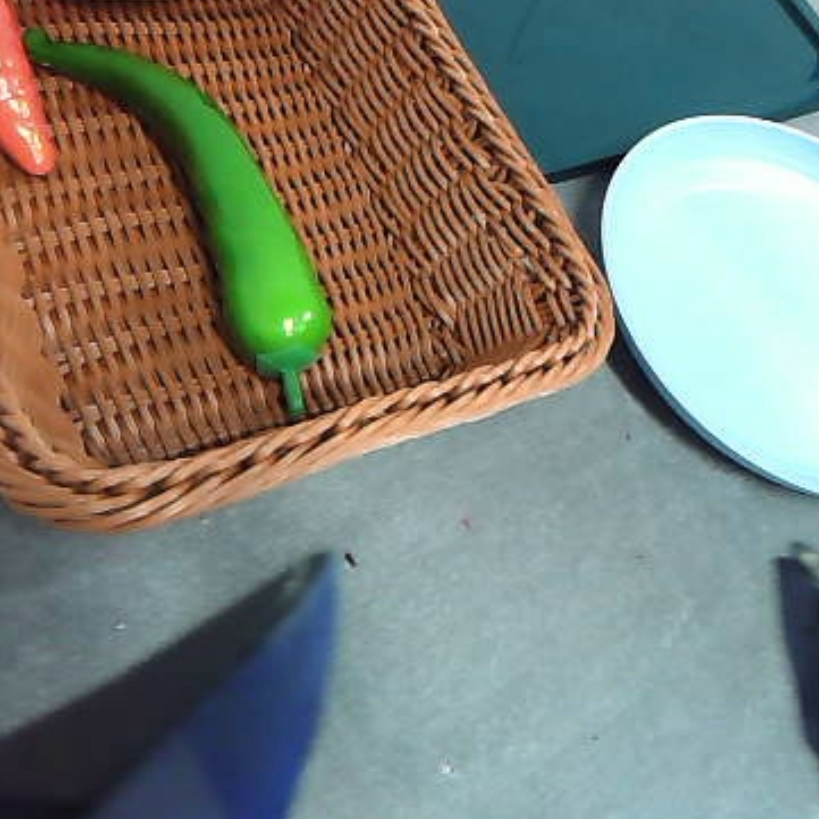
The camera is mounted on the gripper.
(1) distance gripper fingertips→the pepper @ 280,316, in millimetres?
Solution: 208
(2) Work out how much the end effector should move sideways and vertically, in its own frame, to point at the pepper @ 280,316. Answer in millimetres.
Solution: 86 to the left, 23 down
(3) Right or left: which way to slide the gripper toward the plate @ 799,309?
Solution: right
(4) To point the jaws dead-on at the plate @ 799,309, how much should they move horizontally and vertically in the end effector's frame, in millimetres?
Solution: 109 to the right, 66 down
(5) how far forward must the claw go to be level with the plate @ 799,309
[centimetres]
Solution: 33.7
